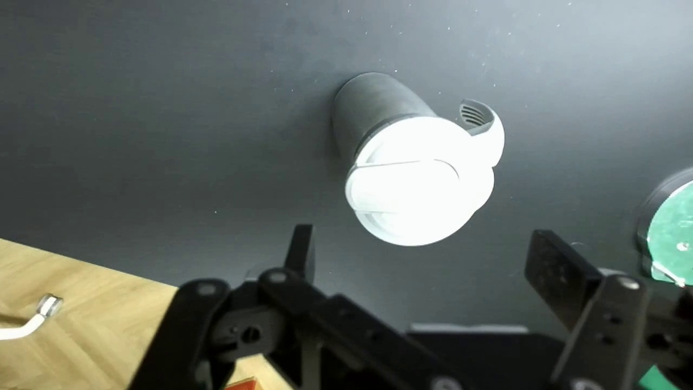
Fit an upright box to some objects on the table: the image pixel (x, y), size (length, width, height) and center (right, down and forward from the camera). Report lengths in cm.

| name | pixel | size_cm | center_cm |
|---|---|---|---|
| gray travel mug | [416, 176] | [10.9, 8.6, 24.4] | [4.6, -5.4, 35.7] |

